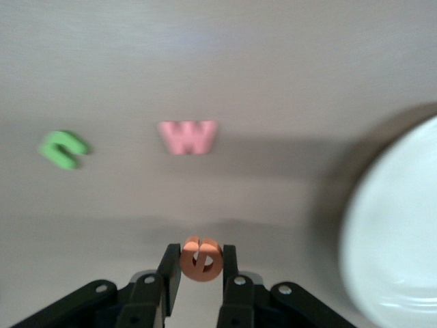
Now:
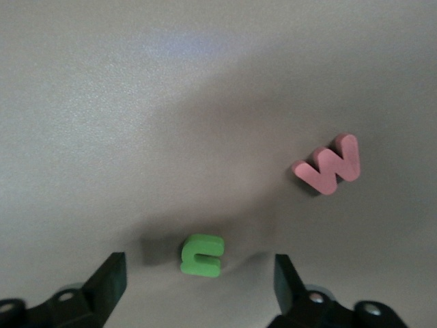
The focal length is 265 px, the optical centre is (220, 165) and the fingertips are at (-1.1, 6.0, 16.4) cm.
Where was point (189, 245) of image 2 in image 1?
[50, 135]
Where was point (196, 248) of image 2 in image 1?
[55, 139]
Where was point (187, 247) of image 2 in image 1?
[48, 136]
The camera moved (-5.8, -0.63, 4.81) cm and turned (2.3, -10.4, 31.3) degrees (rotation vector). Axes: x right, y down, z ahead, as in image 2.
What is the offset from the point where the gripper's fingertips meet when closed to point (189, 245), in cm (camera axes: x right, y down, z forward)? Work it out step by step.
In image 1: (50, 135)
Lens distortion: small
Without the rotation = (50, 135) rotated by (-2.3, 10.4, -31.3) degrees = (120, 220)
Shift in x = 120 - 189 = -69 px
Pixels from centre = 120 - 220 = -100 px
Depth = (focal length × move right - pixels from centre × move ahead) / shift = (265 × (-5.8) - (-100) × 4.81) / (-69) = (-1537 - (-481)) / (-69) = -1056 / (-69) = 15.3 cm
Right of the camera = (x - centre x) × depth / focal length = (189 - 220) × 15.3 / 265 = -1.8 cm
Down from the camera = (y - centre y) × depth / focal length = (245 - 165) × 15.3 / 265 = 4.6 cm
From the fingertips = (right, down, depth) - fingertips = (-1.8, 4.6, 15.3) - (-1.1, 6.0, 16.4) = (-0.7, -1.4, -1.1) cm
Between the fingers? maybe
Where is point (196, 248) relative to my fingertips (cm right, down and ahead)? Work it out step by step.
In image 1: (55, 139)
Lens distortion: small
Without the rotation = (55, 139) rotated by (-2.3, 10.4, -31.3) degrees = (125, 221)
Shift in x = 125 - 196 = -71 px
Pixels from centre = 125 - 220 = -95 px
Depth = (focal length × move right - pixels from centre × move ahead) / shift = (265 × (-5.8) - (-95) × 4.81) / (-71) = (-1537 - (-456.95)) / (-71) = -1080.05 / (-71) = 15.2 cm
Right of the camera = (x - centre x) × depth / focal length = (196 - 220) × 15.2 / 265 = -1.4 cm
Down from the camera = (y - centre y) × depth / focal length = (248 - 165) × 15.2 / 265 = 4.8 cm
From the fingertips = (right, down, depth) - fingertips = (-1.4, 4.8, 15.2) - (-1.1, 6.0, 16.4) = (-0.3, -1.2, -1.2) cm
Between the fingers? maybe
